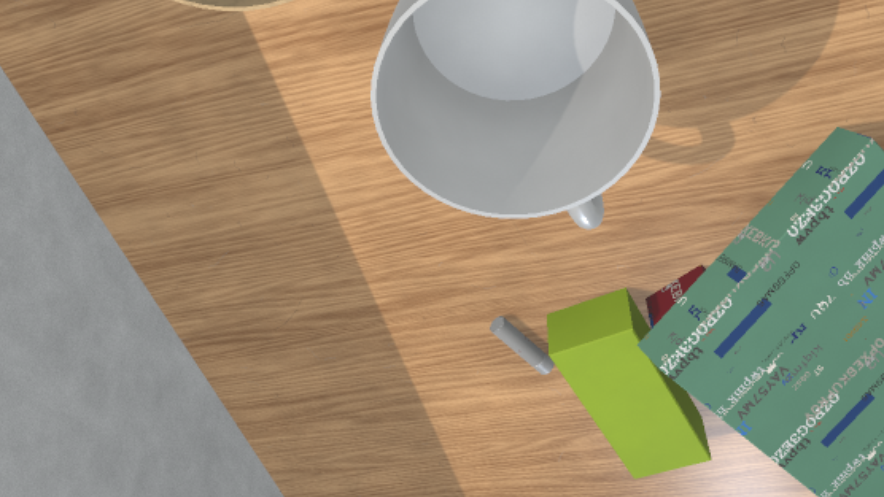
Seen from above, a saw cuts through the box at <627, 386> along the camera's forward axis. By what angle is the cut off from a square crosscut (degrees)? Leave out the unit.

60

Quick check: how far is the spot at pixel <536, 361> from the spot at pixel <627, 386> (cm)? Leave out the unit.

5

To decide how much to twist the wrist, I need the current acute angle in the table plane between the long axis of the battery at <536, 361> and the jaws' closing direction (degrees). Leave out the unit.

46

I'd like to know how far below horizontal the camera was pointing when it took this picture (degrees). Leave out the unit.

50

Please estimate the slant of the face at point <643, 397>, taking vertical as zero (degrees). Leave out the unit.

90

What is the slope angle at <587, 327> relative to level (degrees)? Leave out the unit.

90

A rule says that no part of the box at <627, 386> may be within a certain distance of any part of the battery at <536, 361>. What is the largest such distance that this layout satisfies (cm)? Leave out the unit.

1

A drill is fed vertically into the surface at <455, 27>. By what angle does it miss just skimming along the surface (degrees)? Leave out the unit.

90

